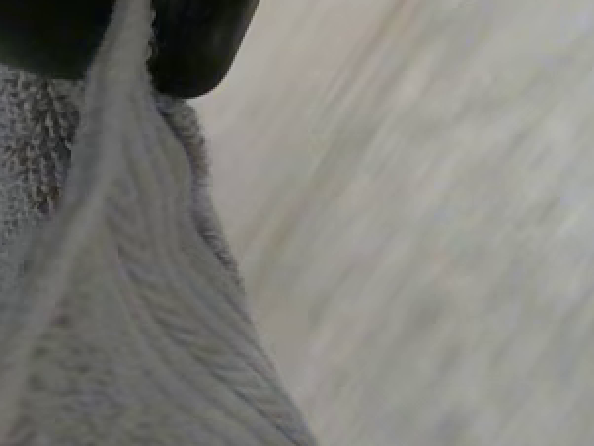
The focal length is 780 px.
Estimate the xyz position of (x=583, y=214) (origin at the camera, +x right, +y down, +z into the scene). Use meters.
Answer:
(0.207, -0.008, 0.609)

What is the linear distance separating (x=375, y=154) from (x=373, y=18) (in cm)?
13.1

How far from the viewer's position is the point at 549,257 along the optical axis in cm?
60.5

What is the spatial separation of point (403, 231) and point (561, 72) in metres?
0.179

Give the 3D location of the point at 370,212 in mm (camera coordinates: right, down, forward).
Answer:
(57, -10, 645)

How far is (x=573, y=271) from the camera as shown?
23.57 inches

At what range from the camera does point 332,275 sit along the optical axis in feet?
2.082

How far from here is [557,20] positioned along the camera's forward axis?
65.9cm

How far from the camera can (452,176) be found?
63.8 cm

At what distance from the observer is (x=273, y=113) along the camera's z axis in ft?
2.265

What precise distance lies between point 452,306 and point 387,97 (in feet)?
0.601

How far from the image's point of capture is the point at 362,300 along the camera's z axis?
0.624 m

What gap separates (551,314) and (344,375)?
154mm

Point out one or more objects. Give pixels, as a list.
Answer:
- towel (66,362)

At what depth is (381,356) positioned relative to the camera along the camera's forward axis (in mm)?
608
